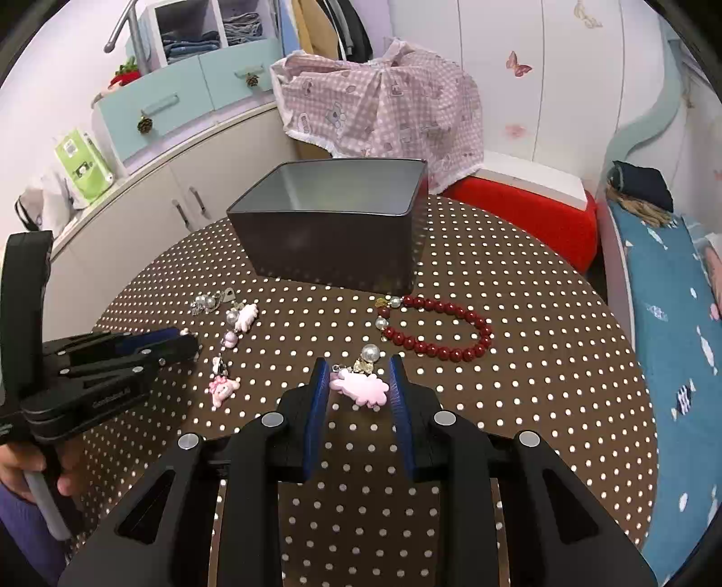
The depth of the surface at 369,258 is 19 cm.
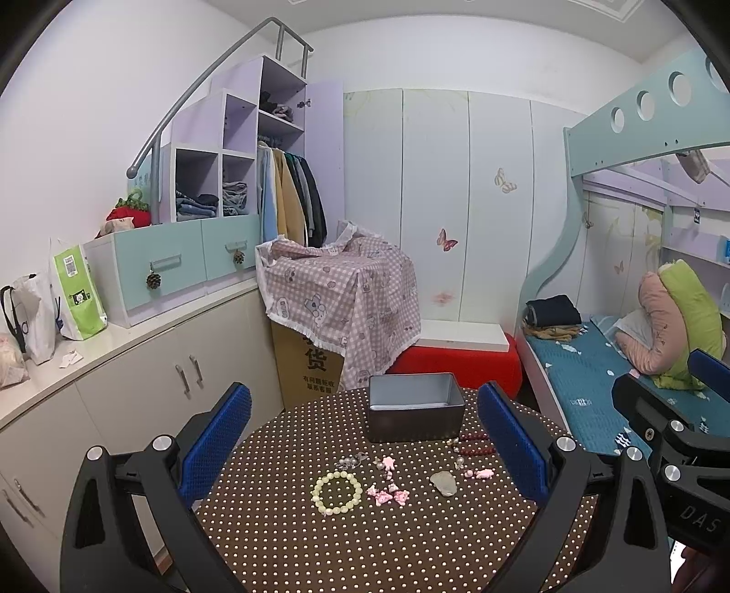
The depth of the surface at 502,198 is 144 cm.
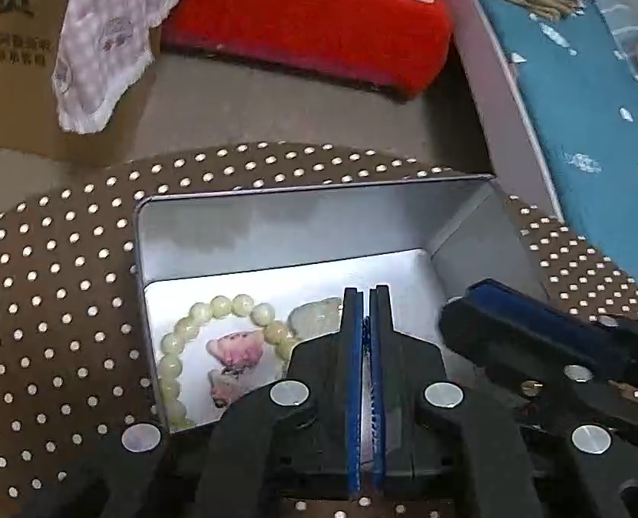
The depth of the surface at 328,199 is 17 cm.
